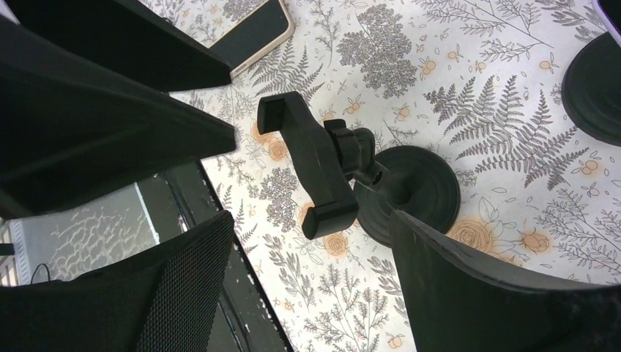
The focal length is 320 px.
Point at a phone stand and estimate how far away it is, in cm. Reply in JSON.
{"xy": [592, 81], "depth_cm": 27.9}
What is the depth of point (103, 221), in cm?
56.1
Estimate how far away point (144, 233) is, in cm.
50.9
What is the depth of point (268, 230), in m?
0.413
